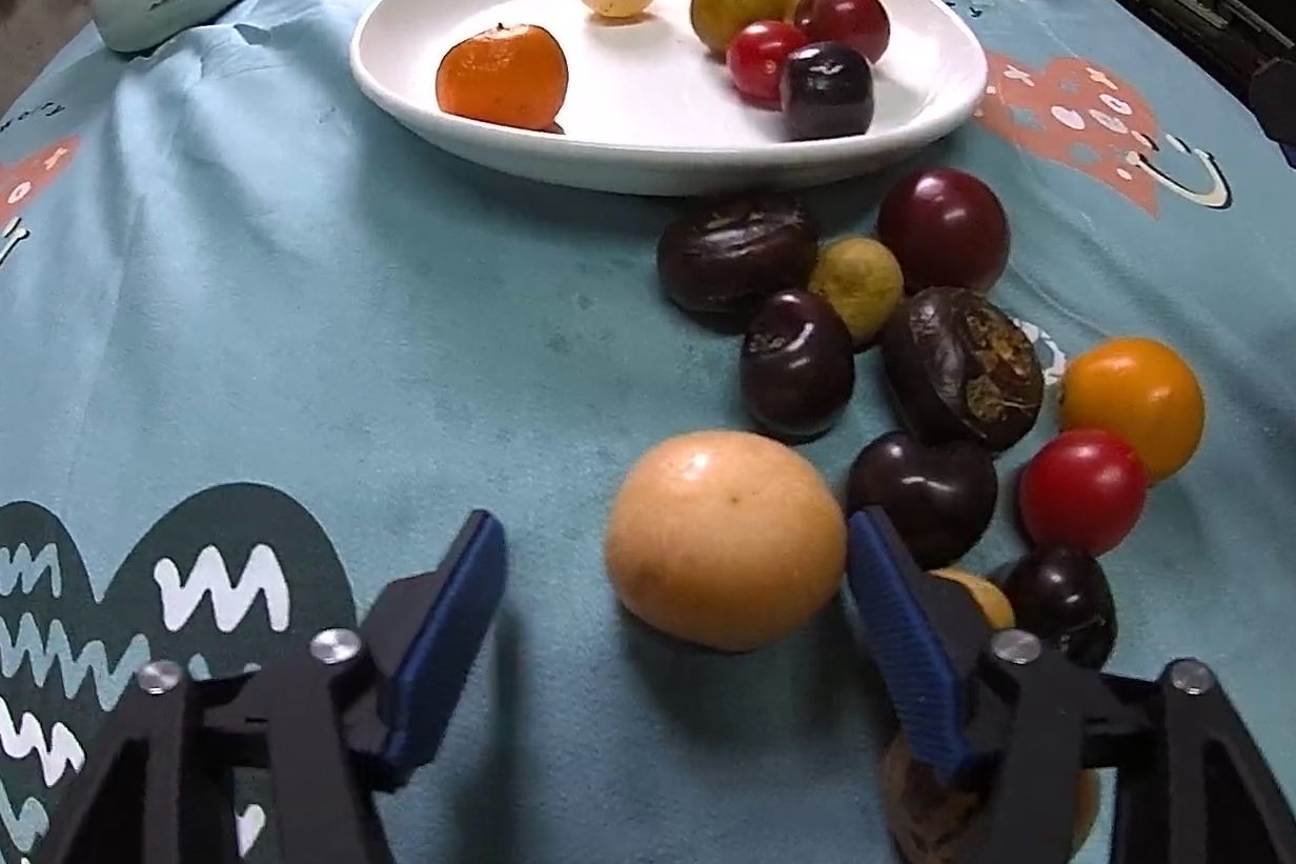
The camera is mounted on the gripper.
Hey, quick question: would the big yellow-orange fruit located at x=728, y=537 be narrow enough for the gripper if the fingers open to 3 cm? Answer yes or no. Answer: No.
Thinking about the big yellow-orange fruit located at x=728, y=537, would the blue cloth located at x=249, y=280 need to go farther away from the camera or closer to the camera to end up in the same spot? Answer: closer
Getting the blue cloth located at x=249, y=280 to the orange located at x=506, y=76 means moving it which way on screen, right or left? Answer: right
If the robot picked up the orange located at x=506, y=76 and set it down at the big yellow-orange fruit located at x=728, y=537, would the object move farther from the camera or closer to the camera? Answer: closer
